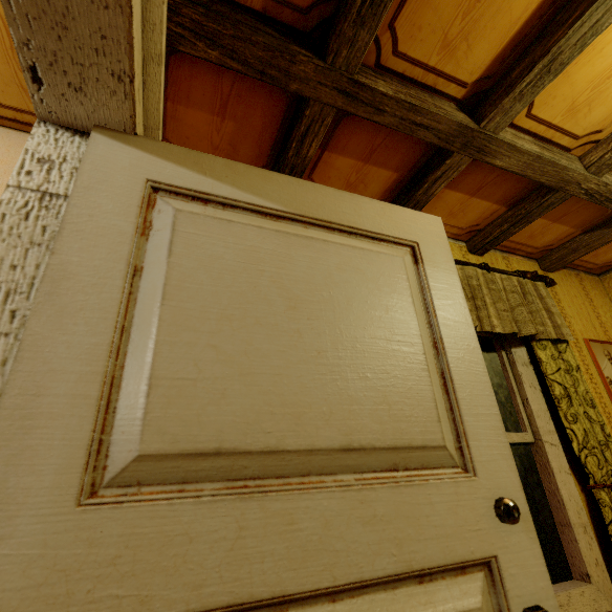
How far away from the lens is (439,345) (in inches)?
38.3

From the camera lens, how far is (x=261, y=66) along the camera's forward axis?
4.43ft

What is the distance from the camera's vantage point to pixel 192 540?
552 mm

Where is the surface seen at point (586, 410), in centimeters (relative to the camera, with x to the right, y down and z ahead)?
(185, 69, 228)

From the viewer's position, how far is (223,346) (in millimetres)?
711

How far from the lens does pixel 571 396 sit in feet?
7.34

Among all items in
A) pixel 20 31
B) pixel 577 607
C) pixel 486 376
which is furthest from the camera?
pixel 577 607

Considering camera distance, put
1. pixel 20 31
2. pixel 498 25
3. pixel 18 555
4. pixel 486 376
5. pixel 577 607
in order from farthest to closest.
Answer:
pixel 577 607, pixel 498 25, pixel 486 376, pixel 20 31, pixel 18 555

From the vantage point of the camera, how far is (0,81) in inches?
56.8

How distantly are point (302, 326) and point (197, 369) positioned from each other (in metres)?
0.26

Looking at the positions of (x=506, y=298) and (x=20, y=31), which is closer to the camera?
(x=20, y=31)

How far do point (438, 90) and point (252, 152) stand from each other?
0.99 m

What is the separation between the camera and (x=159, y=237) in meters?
0.77

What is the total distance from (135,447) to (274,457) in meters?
0.25

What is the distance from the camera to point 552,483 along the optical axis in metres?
2.08

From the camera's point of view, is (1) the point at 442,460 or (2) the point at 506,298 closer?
(1) the point at 442,460

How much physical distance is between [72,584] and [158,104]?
1058 mm

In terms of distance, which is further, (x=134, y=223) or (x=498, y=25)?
(x=498, y=25)

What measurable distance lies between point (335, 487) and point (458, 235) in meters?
2.49

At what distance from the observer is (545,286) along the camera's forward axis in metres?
2.62

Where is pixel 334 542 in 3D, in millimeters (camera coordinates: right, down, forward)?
(53, 443, 637)

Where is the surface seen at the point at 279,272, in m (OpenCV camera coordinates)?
(-0.07, -0.08, 0.85)

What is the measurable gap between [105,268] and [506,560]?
1071 mm
